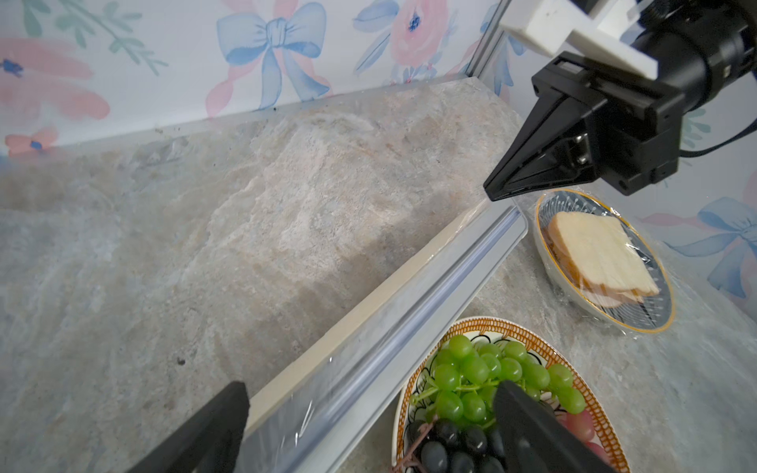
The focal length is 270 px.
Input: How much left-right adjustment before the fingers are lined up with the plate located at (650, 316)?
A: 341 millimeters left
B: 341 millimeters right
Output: B: 341 millimeters right
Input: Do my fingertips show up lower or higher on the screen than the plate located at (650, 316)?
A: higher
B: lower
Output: B: lower
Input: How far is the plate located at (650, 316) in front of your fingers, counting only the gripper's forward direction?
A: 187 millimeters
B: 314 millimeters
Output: A: 187 millimeters
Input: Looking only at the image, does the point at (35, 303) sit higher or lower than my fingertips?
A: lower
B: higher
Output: B: higher
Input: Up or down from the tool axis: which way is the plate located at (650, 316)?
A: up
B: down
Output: B: down
